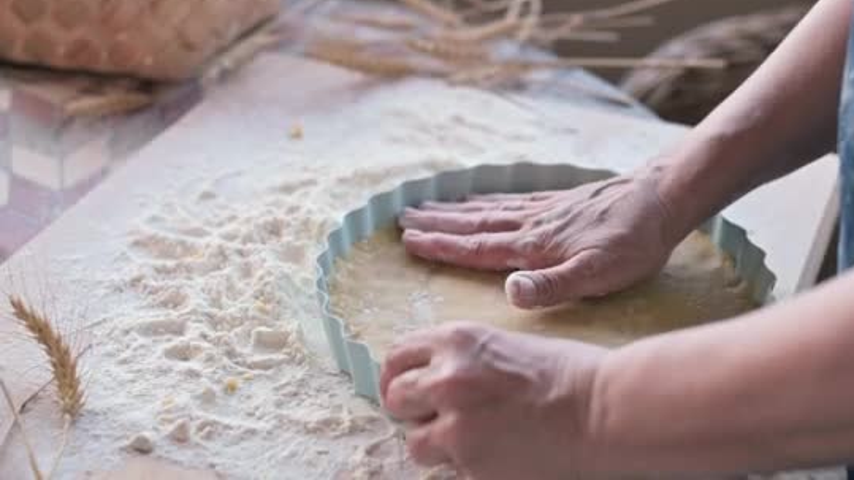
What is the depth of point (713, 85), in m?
1.715
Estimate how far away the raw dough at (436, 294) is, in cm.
97.0
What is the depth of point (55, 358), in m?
0.834
